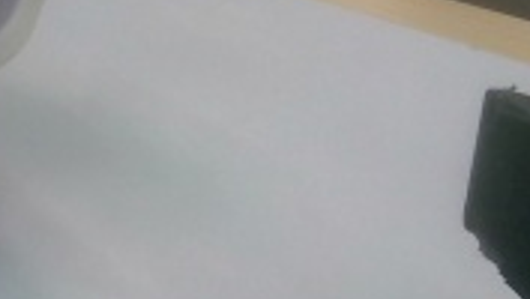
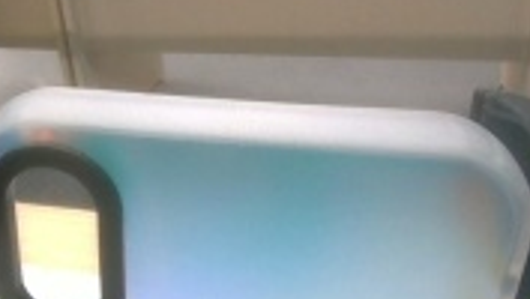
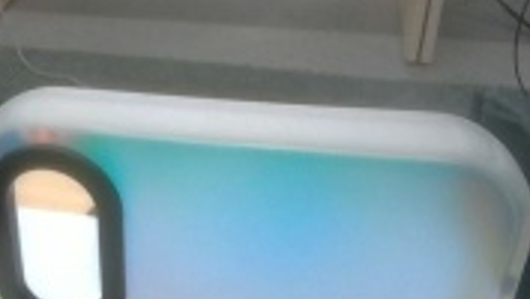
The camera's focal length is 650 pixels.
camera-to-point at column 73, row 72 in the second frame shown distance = 180.3 centimeters
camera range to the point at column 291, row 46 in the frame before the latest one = 168.8 centimeters
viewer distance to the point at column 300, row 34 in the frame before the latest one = 166.4 centimeters
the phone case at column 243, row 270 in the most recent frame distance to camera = 8.6 centimeters
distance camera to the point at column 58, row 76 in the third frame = 156.6 centimeters
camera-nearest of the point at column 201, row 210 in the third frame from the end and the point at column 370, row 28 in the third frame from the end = The point at column 201, row 210 in the third frame from the end
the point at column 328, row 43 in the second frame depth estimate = 167.0 centimeters
